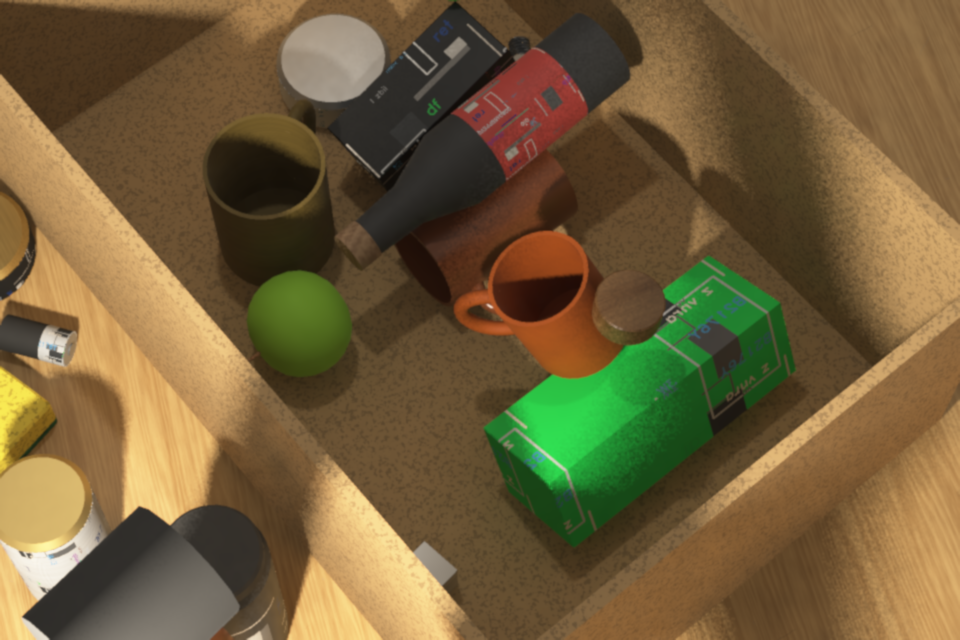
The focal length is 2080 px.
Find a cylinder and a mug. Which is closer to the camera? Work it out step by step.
Cylinder: at (628, 307), depth ≈ 131.4 cm
Mug: at (270, 183), depth ≈ 152.3 cm
Depths: 131.4 < 152.3
Answer: cylinder
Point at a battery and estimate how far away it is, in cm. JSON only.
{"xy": [37, 340], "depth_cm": 145.6}
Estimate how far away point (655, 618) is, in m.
1.288
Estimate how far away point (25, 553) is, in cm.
129.2
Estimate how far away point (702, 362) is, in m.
1.370
